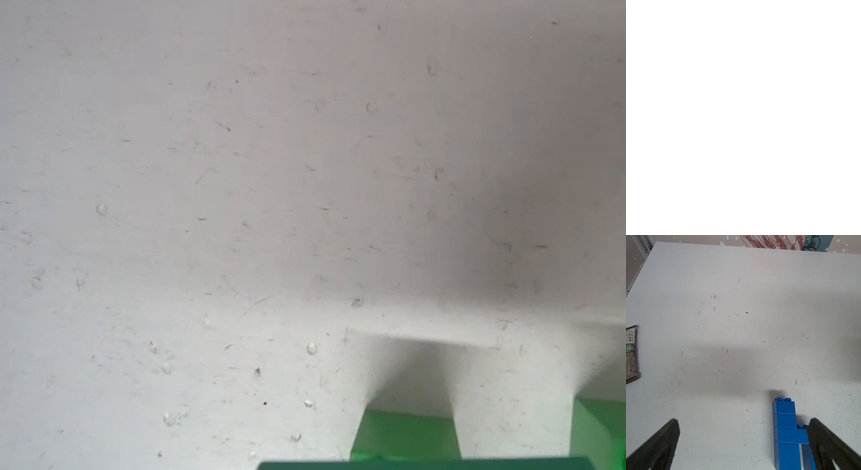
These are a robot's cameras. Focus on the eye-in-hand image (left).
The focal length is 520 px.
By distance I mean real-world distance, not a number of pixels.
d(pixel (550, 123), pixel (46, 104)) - 17.1 centimeters
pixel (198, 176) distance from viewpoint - 19.3 centimeters
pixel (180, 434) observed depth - 19.3 centimeters
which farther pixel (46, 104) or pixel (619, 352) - Pixel (46, 104)
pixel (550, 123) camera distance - 17.0 centimeters
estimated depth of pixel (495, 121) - 17.4 centimeters
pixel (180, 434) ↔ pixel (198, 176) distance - 8.3 centimeters
